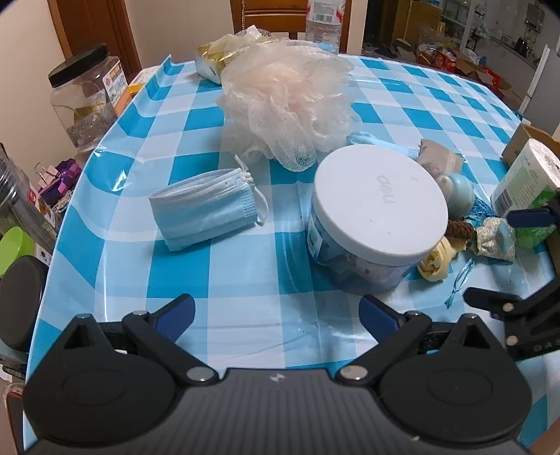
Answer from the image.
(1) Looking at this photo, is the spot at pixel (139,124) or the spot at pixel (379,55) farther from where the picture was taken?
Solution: The spot at pixel (379,55)
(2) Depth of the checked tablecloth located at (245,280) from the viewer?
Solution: 205 mm
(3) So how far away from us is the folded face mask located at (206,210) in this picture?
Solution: 200 mm
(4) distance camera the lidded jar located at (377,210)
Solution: 154 mm
